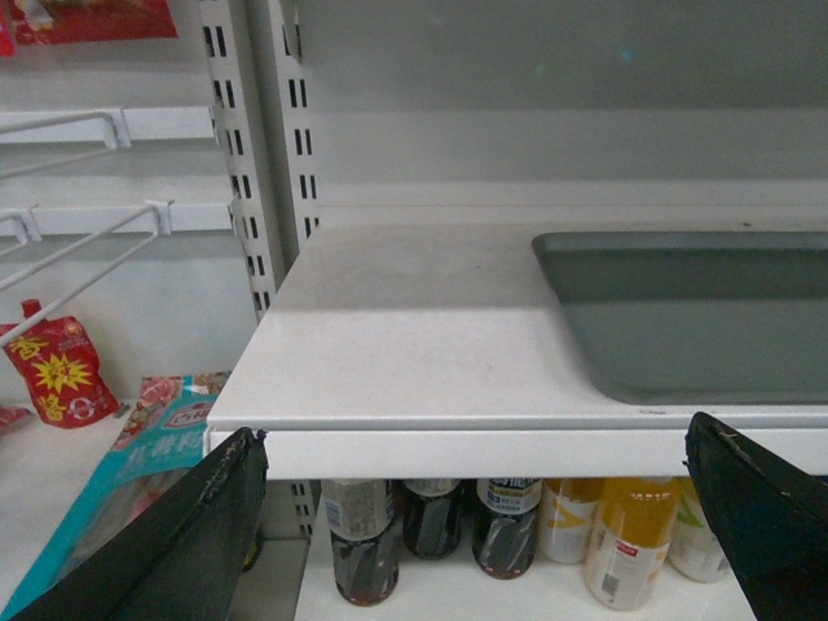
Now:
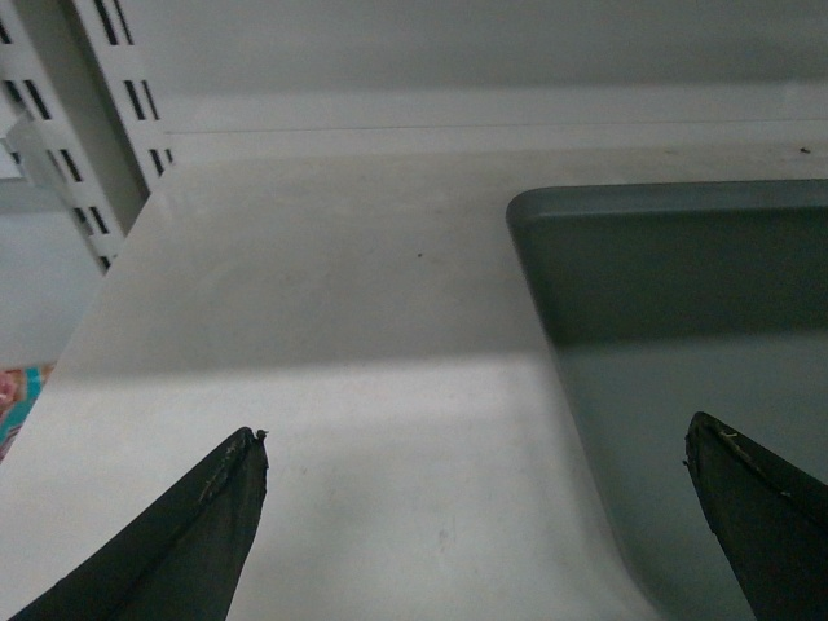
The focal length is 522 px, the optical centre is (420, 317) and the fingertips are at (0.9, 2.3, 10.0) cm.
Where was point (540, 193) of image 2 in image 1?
[553, 235]
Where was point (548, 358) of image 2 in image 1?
[555, 307]
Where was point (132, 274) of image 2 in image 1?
[303, 272]
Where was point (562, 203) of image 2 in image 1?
[568, 241]
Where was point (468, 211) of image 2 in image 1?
[508, 249]
